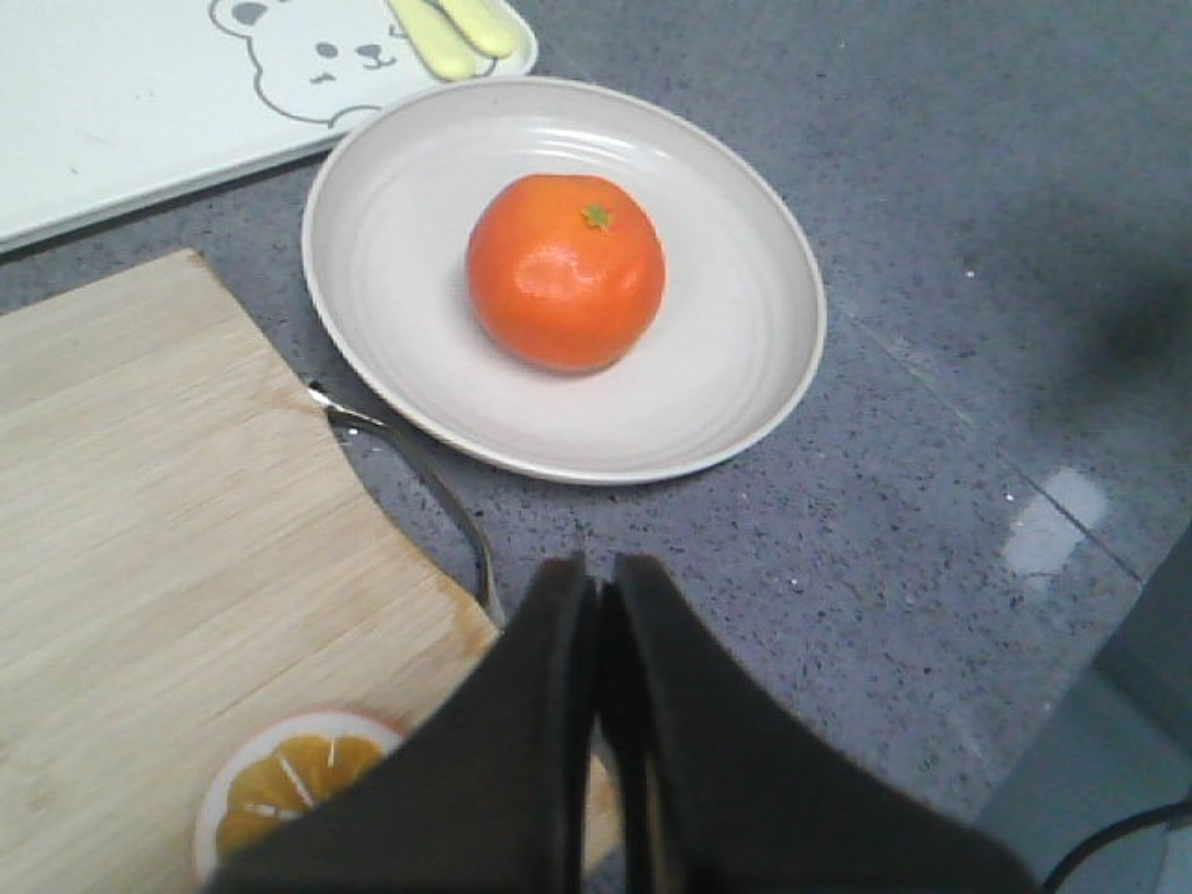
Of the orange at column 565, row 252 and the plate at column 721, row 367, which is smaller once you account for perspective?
orange
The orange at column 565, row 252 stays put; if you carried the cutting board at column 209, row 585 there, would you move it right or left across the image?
right
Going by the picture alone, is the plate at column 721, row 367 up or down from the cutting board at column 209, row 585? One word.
up
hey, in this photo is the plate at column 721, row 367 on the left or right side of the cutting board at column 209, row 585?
right
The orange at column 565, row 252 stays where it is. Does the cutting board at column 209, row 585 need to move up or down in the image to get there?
up
